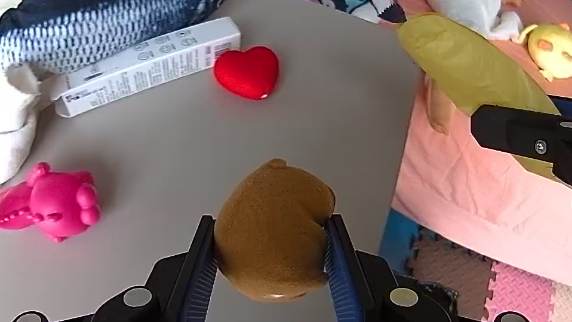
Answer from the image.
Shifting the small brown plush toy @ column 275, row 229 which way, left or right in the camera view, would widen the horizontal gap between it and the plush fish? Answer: right
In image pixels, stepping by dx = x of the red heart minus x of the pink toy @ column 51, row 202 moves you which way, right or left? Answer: right
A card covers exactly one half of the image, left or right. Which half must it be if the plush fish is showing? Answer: right
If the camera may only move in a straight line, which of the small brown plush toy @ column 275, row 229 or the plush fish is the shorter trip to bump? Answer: the small brown plush toy
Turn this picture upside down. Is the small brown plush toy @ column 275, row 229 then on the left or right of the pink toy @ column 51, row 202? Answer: left
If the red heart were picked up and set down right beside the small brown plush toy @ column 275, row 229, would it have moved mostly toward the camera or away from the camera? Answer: toward the camera
